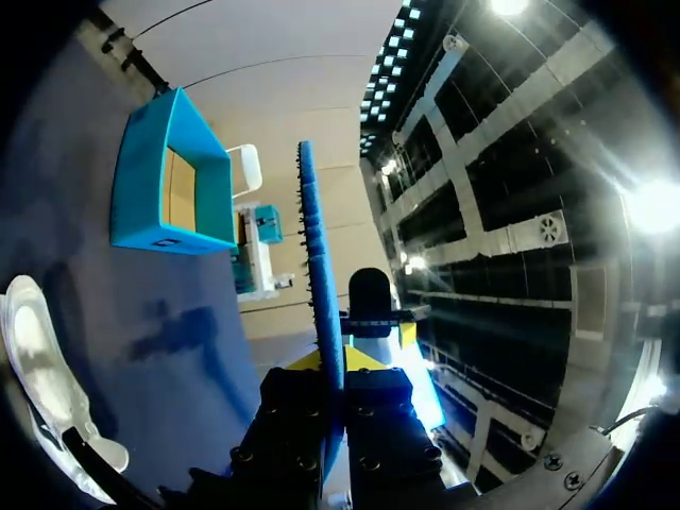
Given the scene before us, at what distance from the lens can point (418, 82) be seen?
4.31 m

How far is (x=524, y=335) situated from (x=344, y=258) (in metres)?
4.35

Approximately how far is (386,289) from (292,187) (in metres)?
2.38

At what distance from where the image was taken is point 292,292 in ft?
7.15

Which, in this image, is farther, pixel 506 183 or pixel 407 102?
pixel 407 102

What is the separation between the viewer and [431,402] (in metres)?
1.32

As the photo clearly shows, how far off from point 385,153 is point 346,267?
19.986ft

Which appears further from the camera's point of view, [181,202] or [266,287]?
[266,287]

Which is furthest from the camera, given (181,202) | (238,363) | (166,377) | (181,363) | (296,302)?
(296,302)

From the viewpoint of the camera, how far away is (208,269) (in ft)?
2.19

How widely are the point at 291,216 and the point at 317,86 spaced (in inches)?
55.32

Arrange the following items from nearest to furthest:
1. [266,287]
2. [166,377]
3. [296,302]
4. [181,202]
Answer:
[166,377] → [181,202] → [266,287] → [296,302]

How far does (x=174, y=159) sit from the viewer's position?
464 mm

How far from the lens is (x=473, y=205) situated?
4.26 meters

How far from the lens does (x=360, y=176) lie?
2.63 m

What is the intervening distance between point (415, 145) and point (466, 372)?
6.61 m

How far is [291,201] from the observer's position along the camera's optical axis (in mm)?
2418

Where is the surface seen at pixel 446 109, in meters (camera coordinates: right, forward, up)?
(2.606, 4.008, 3.591)

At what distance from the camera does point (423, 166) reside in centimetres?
543.0

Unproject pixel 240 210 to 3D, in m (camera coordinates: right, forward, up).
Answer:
(-0.827, 1.765, 0.423)

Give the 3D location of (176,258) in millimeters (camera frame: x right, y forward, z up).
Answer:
(-418, 478, 5)

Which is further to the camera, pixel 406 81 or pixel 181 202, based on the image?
pixel 406 81

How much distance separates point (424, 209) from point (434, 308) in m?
2.97
